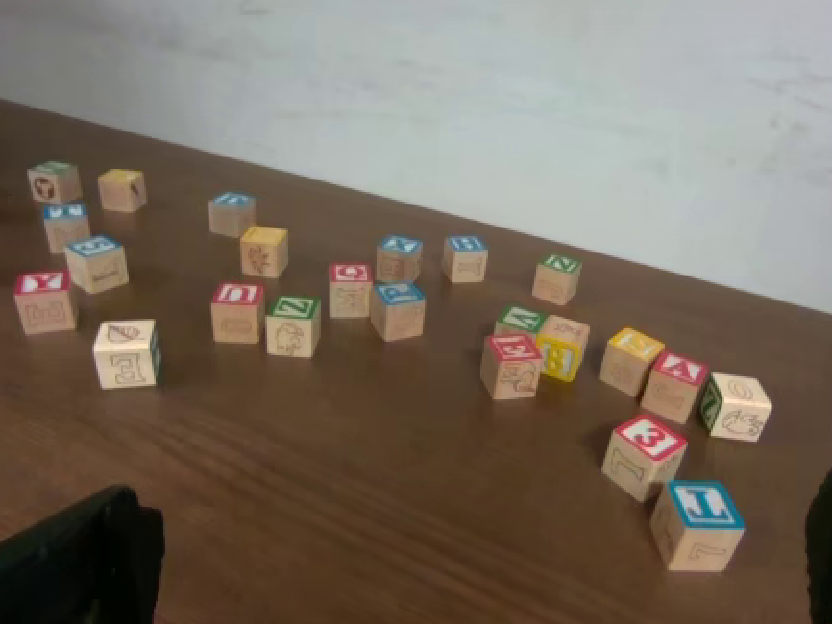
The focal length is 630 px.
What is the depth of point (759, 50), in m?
0.505
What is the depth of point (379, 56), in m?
0.632
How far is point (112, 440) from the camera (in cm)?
33.5
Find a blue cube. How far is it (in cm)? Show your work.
Position in the image: (694, 523)
Opposite edges: (652, 526), (744, 526)
Apparent size = 744 - 652 = 92 px
Real size ~ 4.3 cm
Distance = focal length * real size / apparent size = 630 * 4.3 / 92 = 29.4 cm
